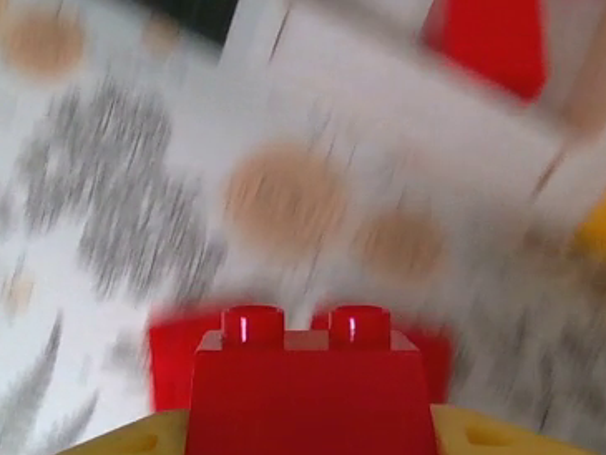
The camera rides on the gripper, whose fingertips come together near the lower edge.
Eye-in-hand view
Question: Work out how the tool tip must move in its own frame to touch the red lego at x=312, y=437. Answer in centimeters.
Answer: 0.0 right, 1.2 up and 1.1 back

